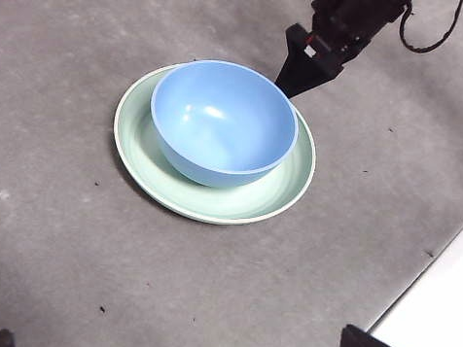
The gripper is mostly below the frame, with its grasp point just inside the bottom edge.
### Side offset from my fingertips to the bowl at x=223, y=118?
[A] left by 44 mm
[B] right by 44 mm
[B]

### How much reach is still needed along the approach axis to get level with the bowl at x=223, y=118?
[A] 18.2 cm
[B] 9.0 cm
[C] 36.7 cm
[C]

